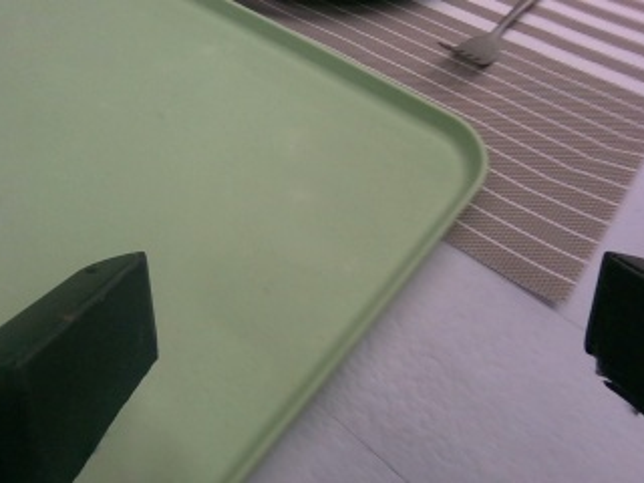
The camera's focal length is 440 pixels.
Do you think point (29, 75) or point (268, 355) is closer to the camera? Point (268, 355).
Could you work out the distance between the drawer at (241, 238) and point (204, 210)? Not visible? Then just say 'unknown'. unknown
Point (536, 427) is how far from the camera? 6.4 inches.
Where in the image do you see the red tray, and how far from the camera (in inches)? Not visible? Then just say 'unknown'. unknown
At which pixel can you see the tray, and how far away, in inches? Not visible? Then just say 'unknown'. (206, 202), 8.6 inches
